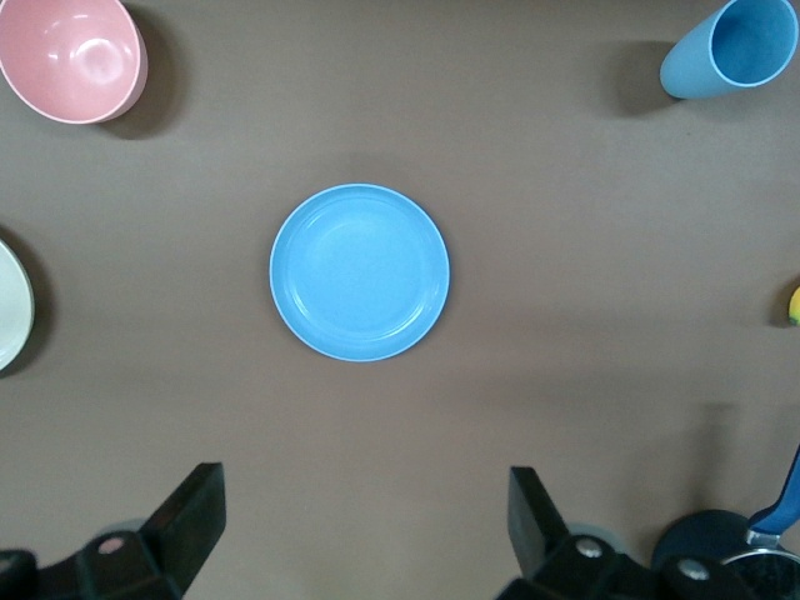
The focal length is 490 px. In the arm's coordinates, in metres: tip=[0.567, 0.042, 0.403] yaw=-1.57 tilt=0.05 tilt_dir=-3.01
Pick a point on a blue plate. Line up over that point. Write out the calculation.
Blue plate: pixel (359, 265)
Spot straight below the gripper: (388, 297)
Offset right in the image: about -0.032 m
Offset up in the image: about 0.038 m
Image right, in the arm's axes = (cos(yaw), sin(yaw)) = (cos(-1.57), sin(-1.57)) = (0.001, -1.000)
Image up, in the arm's axes = (-sin(yaw), cos(yaw)) = (1.000, 0.001)
Move = offset right * image right + offset up * image up = -0.032 * (0.001, -1.000) + 0.038 * (1.000, 0.001) = (0.038, 0.032) m
Goal = tip + move = (0.567, 0.042) + (0.038, 0.032) = (0.605, 0.074) m
Distance to move = sqrt(0.038^2 + 0.032^2) = 0.050 m
Lined up before moving (within 0.02 m)? 0.050 >= 0.02, so no
